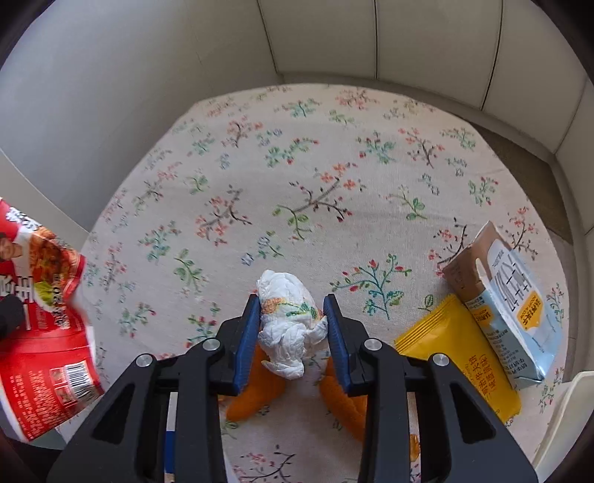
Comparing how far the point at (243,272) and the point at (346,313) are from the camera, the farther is the point at (243,272).
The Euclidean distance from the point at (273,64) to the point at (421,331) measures 0.985 metres.
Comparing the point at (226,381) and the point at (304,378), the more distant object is the point at (304,378).
